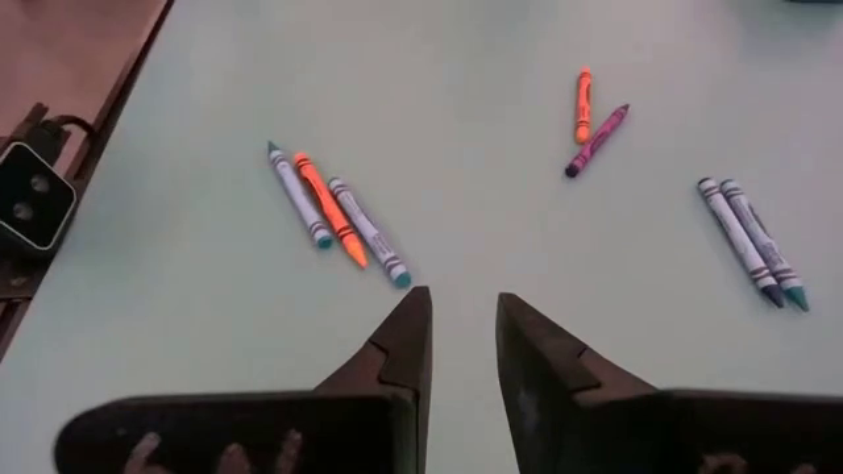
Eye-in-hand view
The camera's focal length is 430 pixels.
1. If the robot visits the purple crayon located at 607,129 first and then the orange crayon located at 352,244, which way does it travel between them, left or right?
Left
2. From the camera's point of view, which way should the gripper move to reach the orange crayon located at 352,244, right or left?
Left
